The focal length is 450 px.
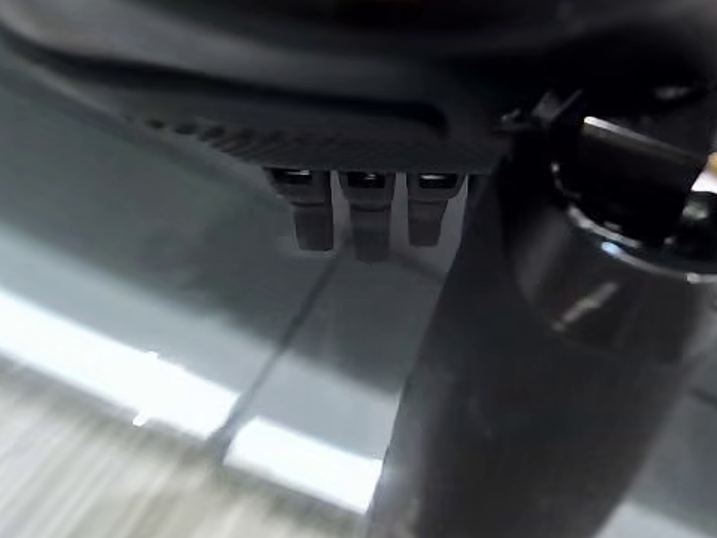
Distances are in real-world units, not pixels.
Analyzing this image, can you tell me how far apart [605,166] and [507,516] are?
2.32 inches

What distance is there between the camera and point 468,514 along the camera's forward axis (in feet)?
0.257

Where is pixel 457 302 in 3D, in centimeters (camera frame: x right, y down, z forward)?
(1.6, 0.6, 7.2)

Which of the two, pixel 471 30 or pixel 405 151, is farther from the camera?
pixel 405 151

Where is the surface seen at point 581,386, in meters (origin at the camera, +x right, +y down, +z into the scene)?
(0.031, 0.016, 0.060)

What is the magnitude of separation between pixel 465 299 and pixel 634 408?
0.028m

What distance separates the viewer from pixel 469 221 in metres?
0.069

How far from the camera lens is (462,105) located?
0.192 feet

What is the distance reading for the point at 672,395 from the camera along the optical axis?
0.196ft

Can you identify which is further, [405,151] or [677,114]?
[405,151]

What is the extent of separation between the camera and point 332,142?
0.073 meters

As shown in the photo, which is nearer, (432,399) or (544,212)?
(544,212)

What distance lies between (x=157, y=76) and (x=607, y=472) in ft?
0.282

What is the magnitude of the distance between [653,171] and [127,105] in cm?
7.1

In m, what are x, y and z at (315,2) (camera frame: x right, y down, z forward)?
(-0.005, -0.030, 0.051)

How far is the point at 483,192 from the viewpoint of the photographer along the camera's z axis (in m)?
0.066

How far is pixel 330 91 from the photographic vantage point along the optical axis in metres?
0.061

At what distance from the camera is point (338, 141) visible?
72 mm

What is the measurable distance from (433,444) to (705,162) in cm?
6.1

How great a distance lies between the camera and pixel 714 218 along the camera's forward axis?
0.183 ft
